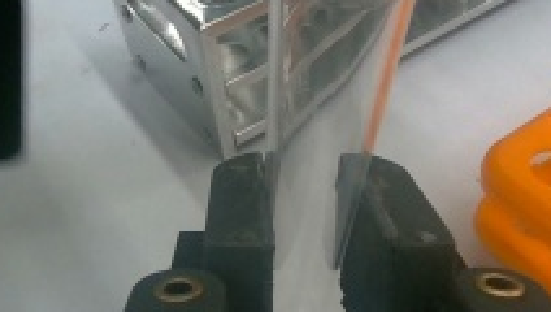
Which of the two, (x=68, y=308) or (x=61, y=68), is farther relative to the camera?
(x=61, y=68)

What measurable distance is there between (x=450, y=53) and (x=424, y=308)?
24.9 centimetres

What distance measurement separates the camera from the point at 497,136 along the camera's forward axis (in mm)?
264

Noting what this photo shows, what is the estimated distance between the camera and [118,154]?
0.272 m

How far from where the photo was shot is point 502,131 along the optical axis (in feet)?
0.874

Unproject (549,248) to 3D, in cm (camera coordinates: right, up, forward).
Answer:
(8.8, -3.0, 18.0)

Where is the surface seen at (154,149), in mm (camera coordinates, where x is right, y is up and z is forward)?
(-59, 3, 273)

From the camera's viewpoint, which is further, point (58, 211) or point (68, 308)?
point (58, 211)

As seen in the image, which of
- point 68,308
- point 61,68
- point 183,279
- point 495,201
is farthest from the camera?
point 61,68

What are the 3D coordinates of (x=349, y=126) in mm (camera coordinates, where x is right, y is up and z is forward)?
(10, 4, 75)

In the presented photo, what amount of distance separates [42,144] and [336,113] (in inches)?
9.54

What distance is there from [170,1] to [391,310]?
0.588ft

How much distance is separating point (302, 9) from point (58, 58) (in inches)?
11.64

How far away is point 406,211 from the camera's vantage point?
0.086 m

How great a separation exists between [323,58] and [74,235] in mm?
201

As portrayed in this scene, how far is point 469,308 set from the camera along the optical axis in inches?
2.76

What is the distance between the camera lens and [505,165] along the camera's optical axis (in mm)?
189

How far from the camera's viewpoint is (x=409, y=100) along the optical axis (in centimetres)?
28.5

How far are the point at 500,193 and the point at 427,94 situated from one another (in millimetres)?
108

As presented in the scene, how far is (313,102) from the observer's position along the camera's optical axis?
0.241 feet

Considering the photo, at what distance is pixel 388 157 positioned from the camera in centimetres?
26.0

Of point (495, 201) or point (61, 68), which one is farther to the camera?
point (61, 68)

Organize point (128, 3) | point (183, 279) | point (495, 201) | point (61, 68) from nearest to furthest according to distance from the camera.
point (183, 279), point (495, 201), point (128, 3), point (61, 68)
